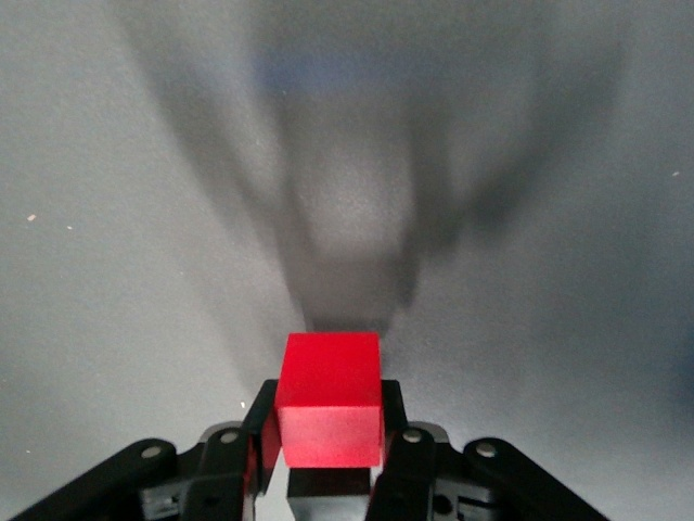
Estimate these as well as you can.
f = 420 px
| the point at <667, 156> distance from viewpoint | 13 cm. |
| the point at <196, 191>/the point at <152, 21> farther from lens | The point at <196, 191>. |
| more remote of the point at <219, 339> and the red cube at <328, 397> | The point at <219, 339>. |
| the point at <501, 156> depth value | 14 cm. |
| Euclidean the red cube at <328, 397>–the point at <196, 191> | 8 cm. |
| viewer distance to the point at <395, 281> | 17 cm. |
